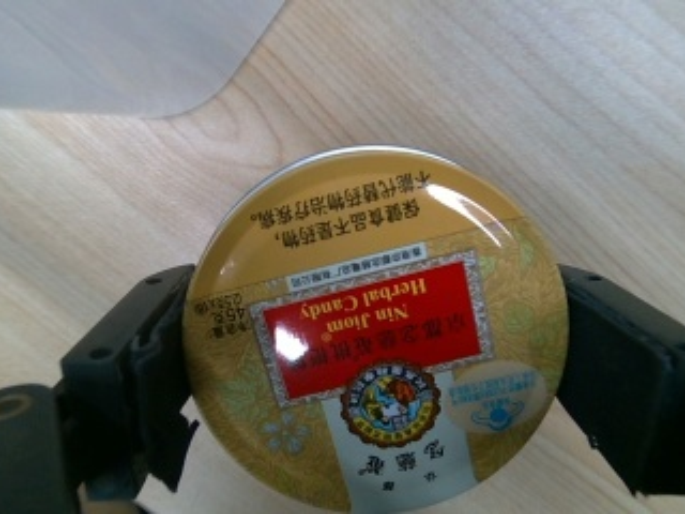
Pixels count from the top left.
- Estimate the camera's range to the spot at pixel (x=429, y=403).
- About 80 mm.
- Estimate the camera's range to the spot at pixel (x=675, y=266).
- About 127 mm.
- Estimate the camera's range to the box at (x=75, y=54).
- About 120 mm.
- Estimate the camera's range to the candy tin at (x=377, y=330).
- About 77 mm.
- Estimate the camera's range to the spot at pixel (x=542, y=101).
- About 119 mm.
- Estimate the camera's range to the spot at pixel (x=510, y=264).
- About 77 mm.
- Is the spot at pixel (x=39, y=144) or is the spot at pixel (x=266, y=371) the farther one from the camera?
- The spot at pixel (x=39, y=144).
- What's the spatial distance between the candy tin at (x=377, y=330) and the box at (x=75, y=54)?
- About 109 mm.
